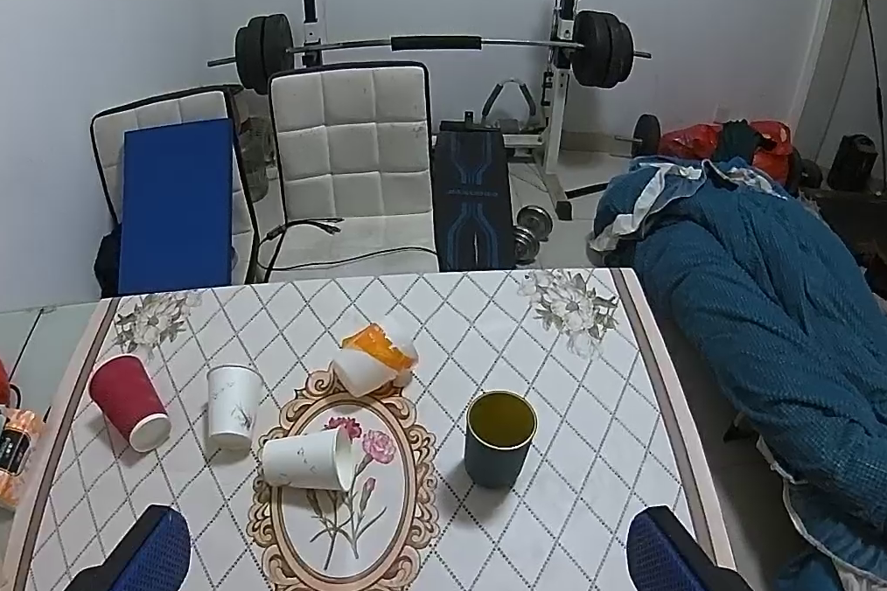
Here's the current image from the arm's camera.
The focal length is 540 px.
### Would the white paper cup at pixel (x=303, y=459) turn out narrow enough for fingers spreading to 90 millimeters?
yes

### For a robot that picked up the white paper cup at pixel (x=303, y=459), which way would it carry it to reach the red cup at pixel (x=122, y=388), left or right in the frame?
left

